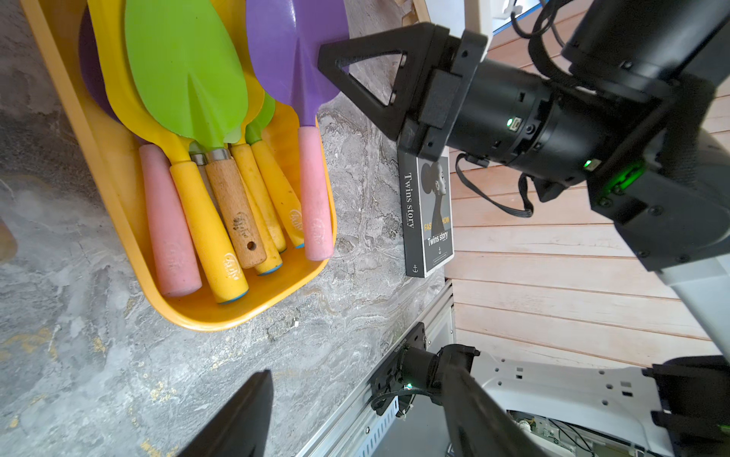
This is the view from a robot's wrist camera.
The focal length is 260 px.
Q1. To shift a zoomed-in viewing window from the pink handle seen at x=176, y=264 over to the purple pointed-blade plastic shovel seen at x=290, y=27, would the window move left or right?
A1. Right.

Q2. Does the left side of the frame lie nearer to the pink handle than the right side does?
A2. Yes.

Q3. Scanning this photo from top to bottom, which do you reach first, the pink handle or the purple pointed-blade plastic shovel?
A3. The purple pointed-blade plastic shovel.

